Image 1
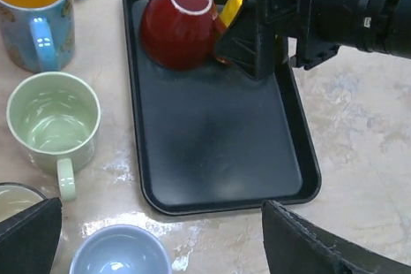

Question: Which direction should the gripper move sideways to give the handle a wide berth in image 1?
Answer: right

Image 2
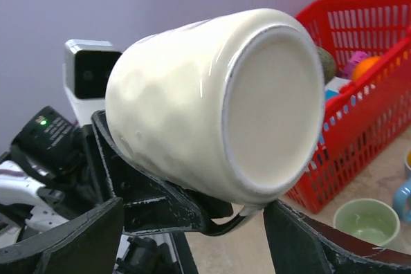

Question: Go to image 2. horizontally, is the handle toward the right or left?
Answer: right

